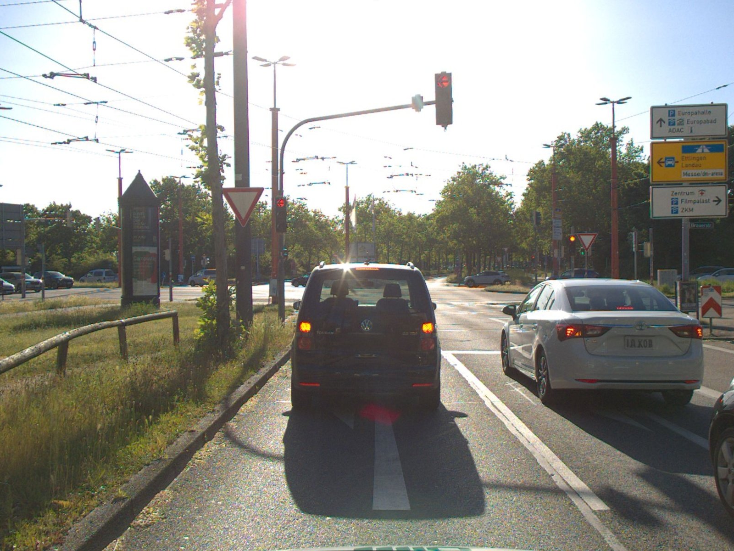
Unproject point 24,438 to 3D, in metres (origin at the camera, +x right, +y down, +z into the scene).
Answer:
(-2.37, 1.07, 5.14)

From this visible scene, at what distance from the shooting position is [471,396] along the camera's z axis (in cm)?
946

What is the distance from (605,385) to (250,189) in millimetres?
8476

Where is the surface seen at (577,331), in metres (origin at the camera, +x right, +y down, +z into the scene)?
(2.36, 0.60, 8.32)

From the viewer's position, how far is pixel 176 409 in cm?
760

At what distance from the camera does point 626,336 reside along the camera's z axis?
8.17 meters

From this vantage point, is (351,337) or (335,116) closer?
(351,337)

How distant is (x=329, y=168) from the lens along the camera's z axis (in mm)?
32502

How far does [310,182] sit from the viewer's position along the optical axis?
33.0 meters

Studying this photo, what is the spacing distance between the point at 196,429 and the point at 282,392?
3.00 meters

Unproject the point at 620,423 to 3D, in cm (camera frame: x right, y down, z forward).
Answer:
(265, 147, 770)

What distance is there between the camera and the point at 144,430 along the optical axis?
6352 mm

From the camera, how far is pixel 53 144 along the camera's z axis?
879 inches

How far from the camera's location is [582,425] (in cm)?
764

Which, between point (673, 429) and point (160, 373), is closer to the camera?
point (673, 429)

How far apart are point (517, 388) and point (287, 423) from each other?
11.7 ft

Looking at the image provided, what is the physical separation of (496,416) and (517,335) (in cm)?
311

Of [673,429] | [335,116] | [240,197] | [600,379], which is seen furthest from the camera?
[335,116]

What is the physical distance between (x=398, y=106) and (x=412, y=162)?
1934cm

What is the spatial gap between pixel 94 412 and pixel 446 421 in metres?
3.51

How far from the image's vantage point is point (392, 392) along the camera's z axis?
8196mm

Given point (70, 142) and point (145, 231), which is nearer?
point (70, 142)

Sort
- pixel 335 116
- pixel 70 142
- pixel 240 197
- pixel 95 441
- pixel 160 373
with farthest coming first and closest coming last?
pixel 70 142 > pixel 335 116 > pixel 240 197 > pixel 160 373 > pixel 95 441
